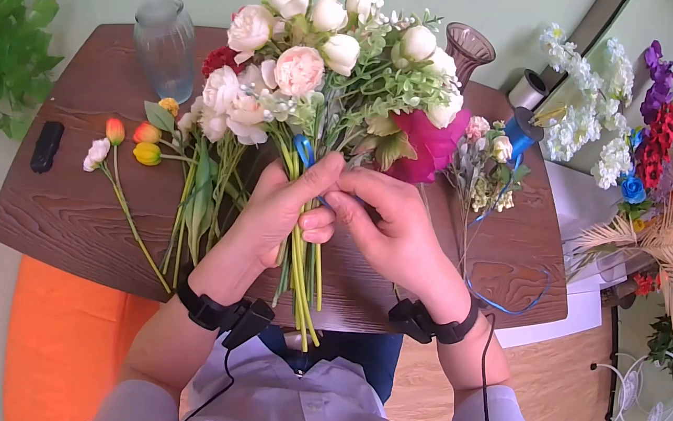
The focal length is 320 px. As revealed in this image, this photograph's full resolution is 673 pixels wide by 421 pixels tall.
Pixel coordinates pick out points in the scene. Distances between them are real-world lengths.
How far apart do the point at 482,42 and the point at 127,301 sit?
992 millimetres

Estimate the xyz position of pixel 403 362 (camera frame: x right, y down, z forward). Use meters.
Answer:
(0.282, 0.619, 1.183)

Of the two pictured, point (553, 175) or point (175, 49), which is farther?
point (553, 175)

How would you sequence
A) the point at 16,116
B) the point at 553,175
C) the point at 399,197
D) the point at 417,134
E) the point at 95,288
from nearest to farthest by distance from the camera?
the point at 399,197
the point at 417,134
the point at 16,116
the point at 95,288
the point at 553,175

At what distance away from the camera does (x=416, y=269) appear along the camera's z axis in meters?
0.280

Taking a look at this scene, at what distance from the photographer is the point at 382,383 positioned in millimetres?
578

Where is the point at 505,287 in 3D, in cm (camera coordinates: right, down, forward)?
(31.8, 15.0, 53.3)

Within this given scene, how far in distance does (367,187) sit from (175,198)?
12.68 inches

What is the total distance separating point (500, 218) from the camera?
58.0 cm

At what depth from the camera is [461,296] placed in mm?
302

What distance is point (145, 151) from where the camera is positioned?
43.9cm

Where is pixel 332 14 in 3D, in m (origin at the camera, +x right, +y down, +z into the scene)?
(0.000, -0.125, 0.179)

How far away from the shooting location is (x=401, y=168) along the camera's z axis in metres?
0.345

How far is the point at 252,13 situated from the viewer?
0.177 meters

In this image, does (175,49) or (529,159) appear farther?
(529,159)

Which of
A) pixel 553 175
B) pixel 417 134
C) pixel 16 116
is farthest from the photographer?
pixel 553 175

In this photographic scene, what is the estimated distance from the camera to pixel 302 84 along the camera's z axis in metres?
0.202

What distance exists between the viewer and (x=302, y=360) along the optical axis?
1.741 feet

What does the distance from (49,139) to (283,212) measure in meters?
0.506

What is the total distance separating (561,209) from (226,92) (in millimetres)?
1077

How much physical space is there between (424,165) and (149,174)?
0.416m

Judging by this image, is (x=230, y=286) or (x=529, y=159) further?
(x=529, y=159)

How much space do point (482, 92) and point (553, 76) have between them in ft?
0.798
